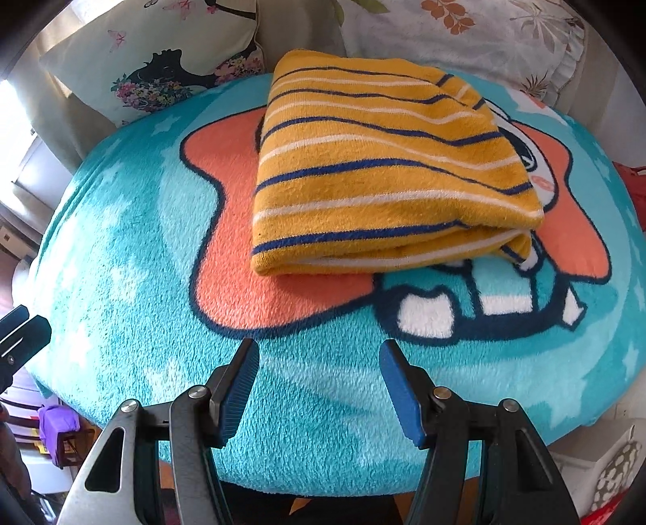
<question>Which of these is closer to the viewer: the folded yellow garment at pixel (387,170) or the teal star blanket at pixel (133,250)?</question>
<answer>the folded yellow garment</answer>
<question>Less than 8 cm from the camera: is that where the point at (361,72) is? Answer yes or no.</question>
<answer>no</answer>
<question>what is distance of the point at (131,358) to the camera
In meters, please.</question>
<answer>about 0.156 m</answer>
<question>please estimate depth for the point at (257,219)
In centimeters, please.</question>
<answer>about 14.2 cm</answer>
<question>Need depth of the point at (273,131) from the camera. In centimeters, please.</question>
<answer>about 14.6 cm</answer>
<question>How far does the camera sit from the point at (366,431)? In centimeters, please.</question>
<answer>about 12.5 cm</answer>
